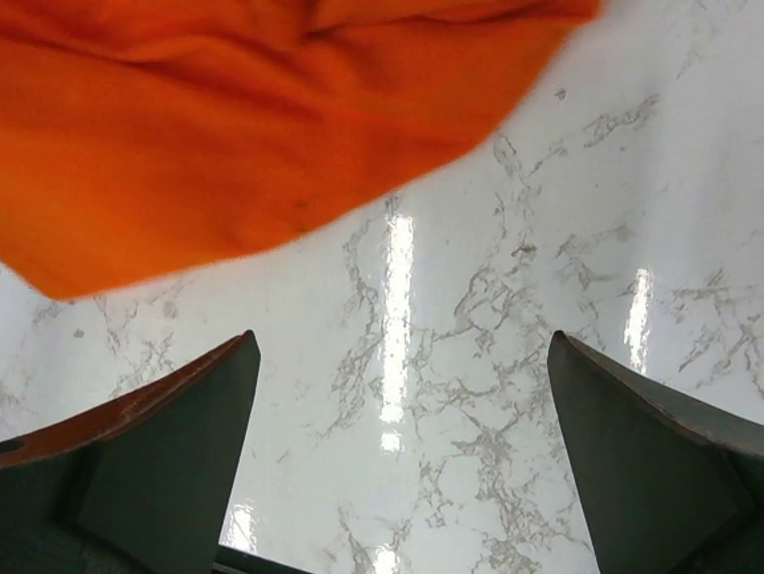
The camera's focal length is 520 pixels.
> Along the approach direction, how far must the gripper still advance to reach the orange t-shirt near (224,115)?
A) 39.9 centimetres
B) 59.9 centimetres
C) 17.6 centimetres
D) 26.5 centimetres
C
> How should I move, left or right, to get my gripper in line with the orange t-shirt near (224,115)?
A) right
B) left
B
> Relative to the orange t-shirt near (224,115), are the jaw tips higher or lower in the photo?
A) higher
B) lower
B
